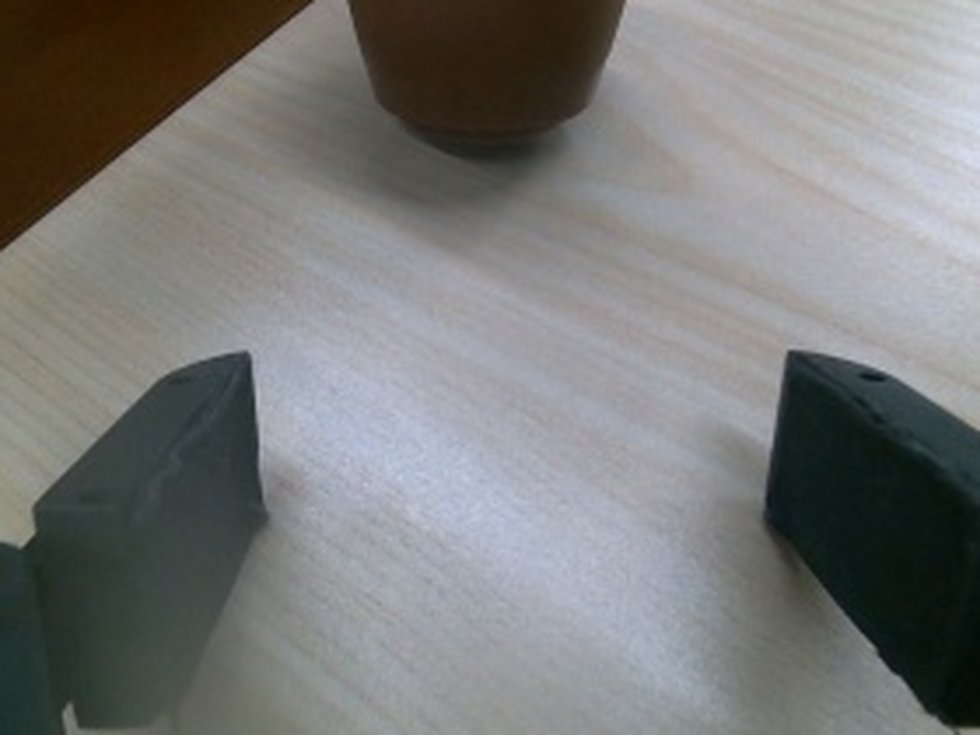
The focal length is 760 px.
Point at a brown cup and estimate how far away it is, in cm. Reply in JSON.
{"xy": [484, 19], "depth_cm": 9.9}
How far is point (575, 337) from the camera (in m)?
0.12
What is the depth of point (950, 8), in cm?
15.6
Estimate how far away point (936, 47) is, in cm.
15.0
